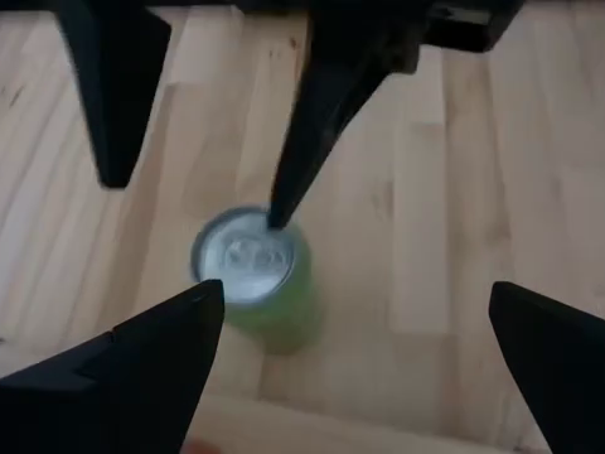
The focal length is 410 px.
How big is the gap between the gripper tips and the can? Roughly is fine.
0.10 metres
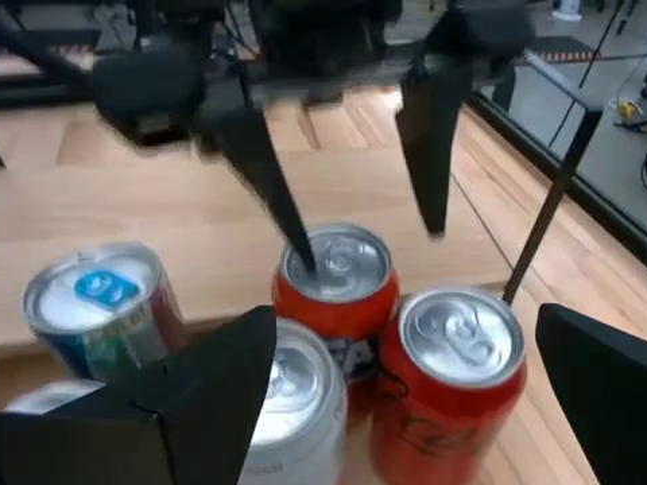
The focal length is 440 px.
How big is the gap between the gripper tips and the silver can seen at (99, 301)? Roughly is fine.
0.13 metres
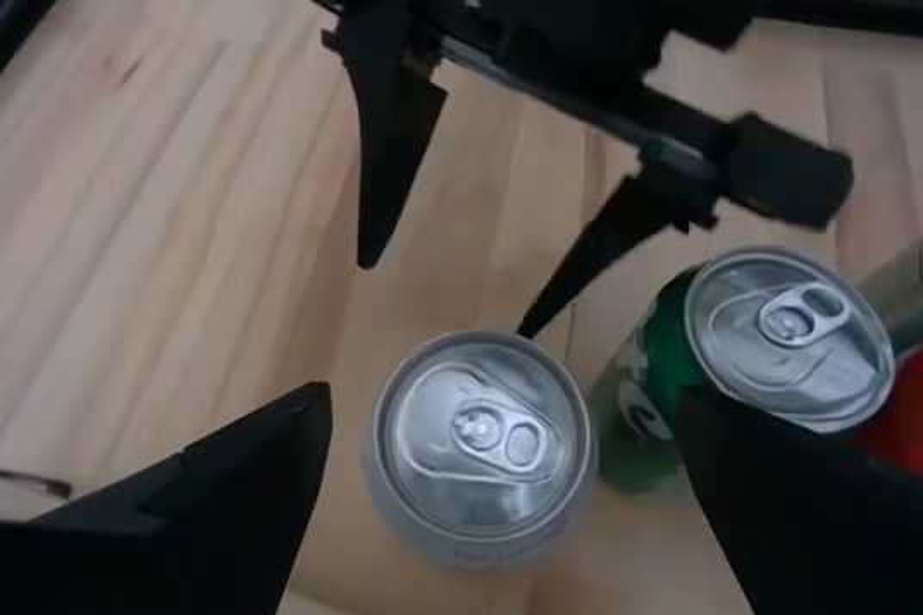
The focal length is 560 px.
How big is the gap between the gripper tips and the grey can seen at (479, 450)? Roughly is fine.
0.04 metres
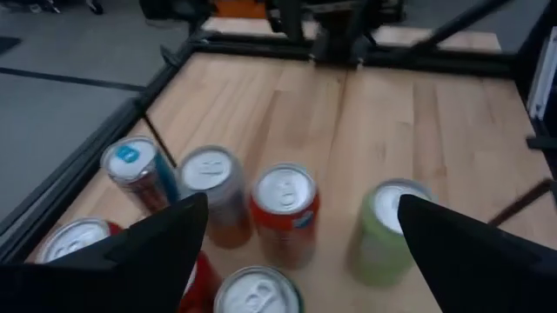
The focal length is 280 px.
How big is the gap between the gripper tips and the red aluminium can seen at (204, 282)? Roughly is fine.
0.16 metres
